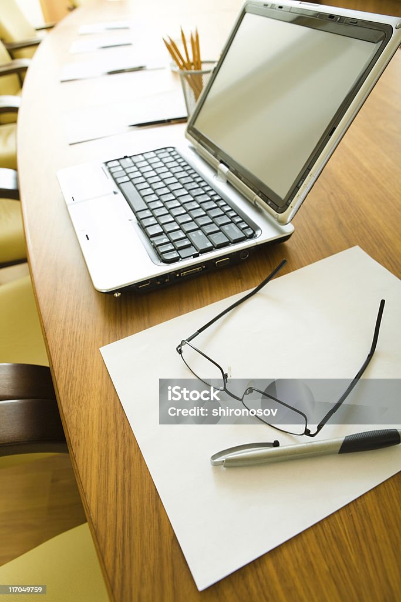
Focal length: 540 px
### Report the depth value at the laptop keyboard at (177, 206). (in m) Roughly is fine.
0.64

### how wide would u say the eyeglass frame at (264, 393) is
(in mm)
152

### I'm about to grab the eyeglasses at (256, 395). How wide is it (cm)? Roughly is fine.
14

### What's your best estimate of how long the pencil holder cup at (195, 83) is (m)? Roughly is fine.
0.08

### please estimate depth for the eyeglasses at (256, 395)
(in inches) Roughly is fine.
19

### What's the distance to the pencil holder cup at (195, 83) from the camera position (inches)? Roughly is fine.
31

